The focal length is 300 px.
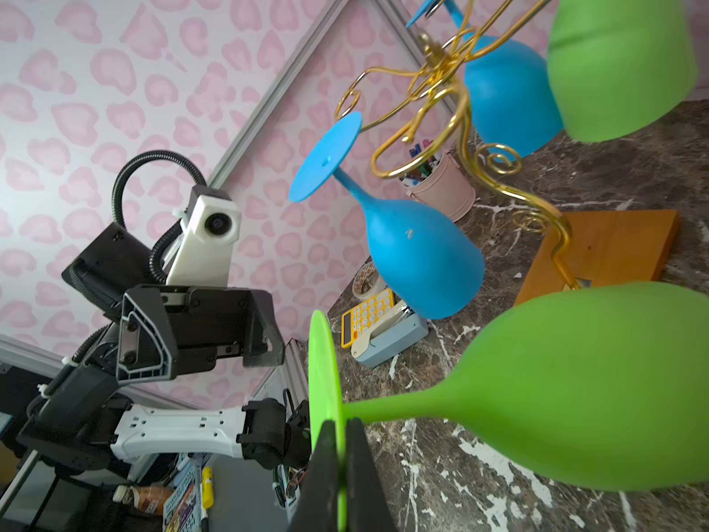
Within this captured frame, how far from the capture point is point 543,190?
19.74 inches

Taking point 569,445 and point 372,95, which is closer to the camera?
point 569,445

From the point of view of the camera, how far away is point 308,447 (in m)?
0.543

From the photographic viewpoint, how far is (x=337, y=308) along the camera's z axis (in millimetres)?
757

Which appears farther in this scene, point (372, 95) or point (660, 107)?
point (372, 95)

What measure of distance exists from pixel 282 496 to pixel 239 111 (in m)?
0.721

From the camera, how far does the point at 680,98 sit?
0.234 metres

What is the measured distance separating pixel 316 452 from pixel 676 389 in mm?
124

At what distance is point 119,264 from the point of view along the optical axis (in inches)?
10.67

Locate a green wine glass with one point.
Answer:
[607,392]

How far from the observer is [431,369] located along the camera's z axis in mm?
477

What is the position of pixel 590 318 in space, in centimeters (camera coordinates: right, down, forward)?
(9.3, 1.9, 12.3)

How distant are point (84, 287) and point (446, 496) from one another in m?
0.458

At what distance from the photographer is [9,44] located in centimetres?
47.2

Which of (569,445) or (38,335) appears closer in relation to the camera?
(569,445)

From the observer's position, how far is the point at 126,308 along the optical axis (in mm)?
203

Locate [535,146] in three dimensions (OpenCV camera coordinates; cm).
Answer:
(18.2, -11.2, 31.3)

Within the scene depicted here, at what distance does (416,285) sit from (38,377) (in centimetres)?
98.3
